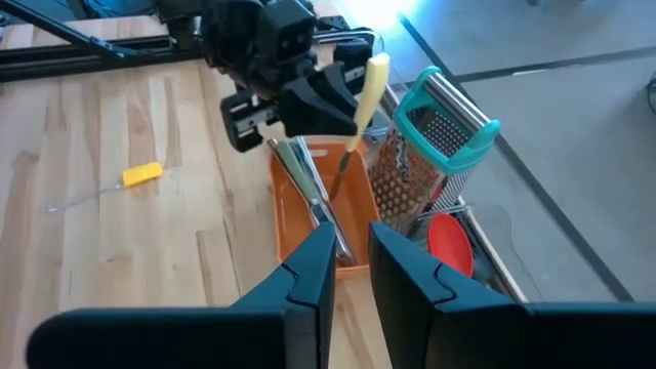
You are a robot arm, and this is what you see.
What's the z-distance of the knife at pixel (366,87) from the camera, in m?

0.267m.

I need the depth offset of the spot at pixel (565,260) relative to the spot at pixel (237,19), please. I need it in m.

1.160m.

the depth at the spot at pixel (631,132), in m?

2.054m.

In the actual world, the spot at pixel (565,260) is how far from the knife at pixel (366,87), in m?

1.685m.

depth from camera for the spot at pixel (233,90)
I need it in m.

0.685m.

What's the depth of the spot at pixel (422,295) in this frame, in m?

0.065m.

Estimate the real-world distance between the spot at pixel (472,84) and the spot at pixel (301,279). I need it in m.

2.378m.

